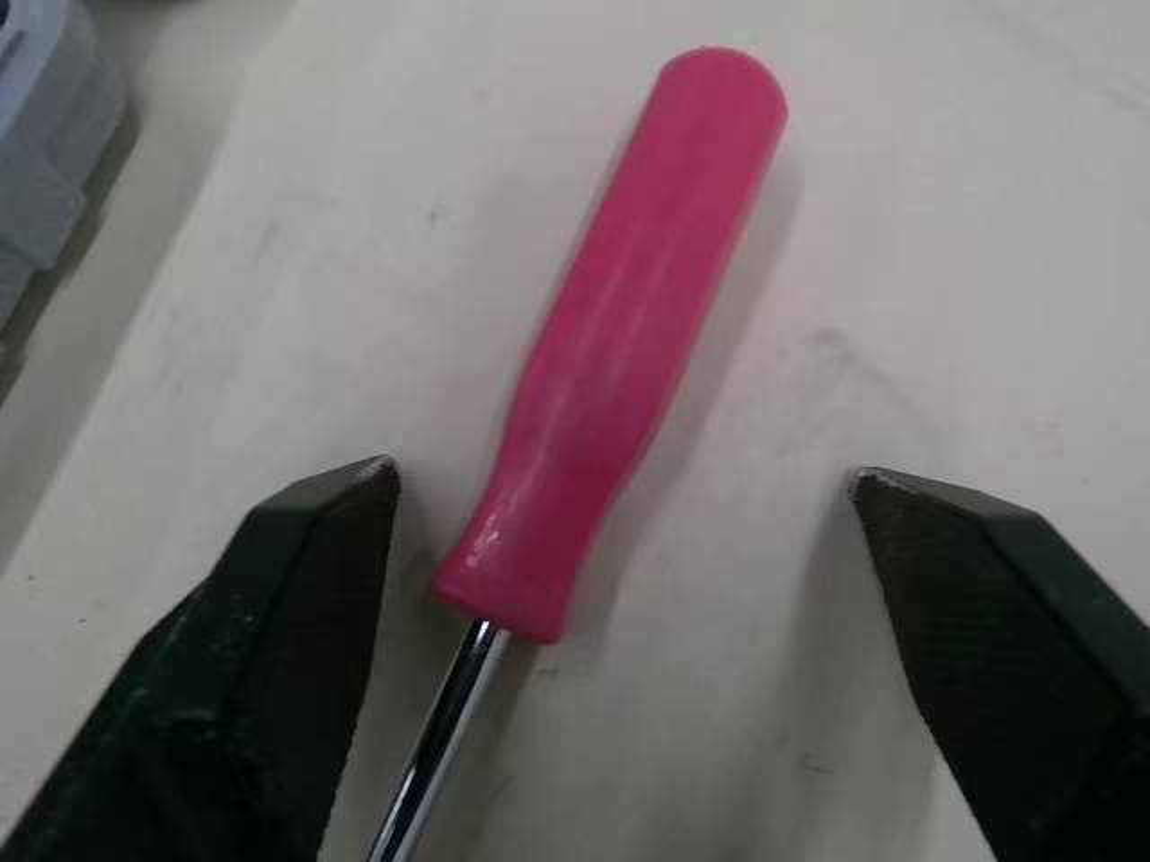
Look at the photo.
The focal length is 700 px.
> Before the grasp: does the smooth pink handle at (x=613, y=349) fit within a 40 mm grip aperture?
Yes
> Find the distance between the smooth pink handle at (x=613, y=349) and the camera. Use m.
About 0.089 m
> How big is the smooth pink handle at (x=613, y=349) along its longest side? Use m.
About 0.083 m
